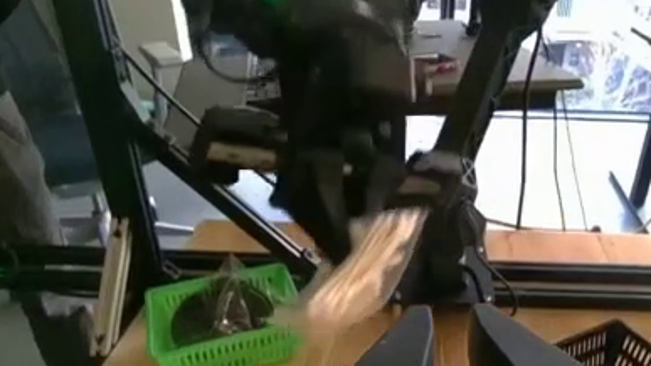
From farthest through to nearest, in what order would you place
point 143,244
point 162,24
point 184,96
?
point 162,24 > point 184,96 > point 143,244

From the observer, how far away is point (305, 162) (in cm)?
35.0

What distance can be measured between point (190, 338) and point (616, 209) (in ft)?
8.39

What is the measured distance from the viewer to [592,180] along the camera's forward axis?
2.87 m

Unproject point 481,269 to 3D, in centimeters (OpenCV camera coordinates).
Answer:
(19.7, 10.9, 66.1)

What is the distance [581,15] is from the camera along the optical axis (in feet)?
10.89

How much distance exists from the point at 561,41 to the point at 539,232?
3.04m

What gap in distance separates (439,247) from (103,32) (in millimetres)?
413

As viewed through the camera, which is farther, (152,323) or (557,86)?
(557,86)

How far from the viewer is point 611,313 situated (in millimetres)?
616

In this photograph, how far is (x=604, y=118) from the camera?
3508mm

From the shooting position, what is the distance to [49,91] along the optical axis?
2.27 m

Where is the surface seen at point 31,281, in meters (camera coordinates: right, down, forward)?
(-0.374, 0.129, 0.752)

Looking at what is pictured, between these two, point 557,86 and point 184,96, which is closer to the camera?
point 557,86

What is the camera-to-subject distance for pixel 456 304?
635 mm

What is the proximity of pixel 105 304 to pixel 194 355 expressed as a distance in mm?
153

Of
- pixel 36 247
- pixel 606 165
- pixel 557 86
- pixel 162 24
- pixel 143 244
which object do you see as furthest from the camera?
pixel 162 24

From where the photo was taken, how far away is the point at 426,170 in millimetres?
391

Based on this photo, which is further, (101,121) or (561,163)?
(561,163)

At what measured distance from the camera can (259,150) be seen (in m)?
0.35

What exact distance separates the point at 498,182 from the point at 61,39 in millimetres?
2618

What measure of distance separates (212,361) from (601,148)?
330.5cm

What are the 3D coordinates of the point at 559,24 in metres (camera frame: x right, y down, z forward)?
(1.485, -1.012, 3.365)
